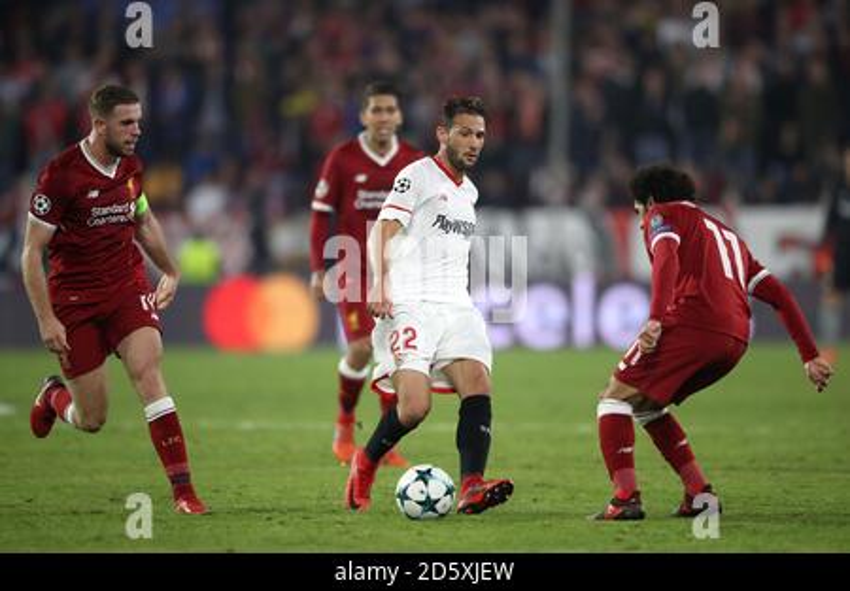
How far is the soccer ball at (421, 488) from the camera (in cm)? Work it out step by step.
Opposite edges: (394, 491), (455, 491)
Actual size ≈ 31.6 cm
Size in pixels = 455 - 394 = 61 px
Focal length ≈ 3330 px
Distance = focal length × actual size / size in pixels = 3330 × 31.6 / 61 = 1725.0 cm
